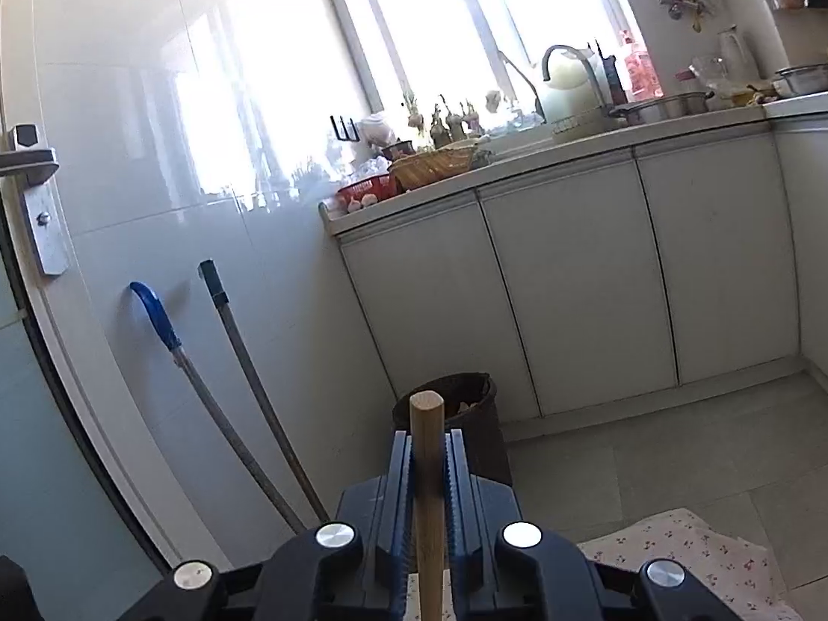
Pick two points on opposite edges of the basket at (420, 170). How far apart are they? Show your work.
True span ≈ 22.0 cm
Edge pixels: (397, 177), (472, 152)
Apparent span = √((472 - 397)² + (177 - 152)²) = 79 px
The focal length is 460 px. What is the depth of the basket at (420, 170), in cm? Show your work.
Depth = focal length × true span / apparent span = 460 × 22.0 / 79 = 128.1 cm
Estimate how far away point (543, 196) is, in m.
1.058
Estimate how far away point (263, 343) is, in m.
0.857
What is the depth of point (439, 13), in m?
1.519
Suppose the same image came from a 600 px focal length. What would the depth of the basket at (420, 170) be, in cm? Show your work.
Depth = focal length × true span / apparent span = 600 × 22.0 / 79 = 167.1 cm
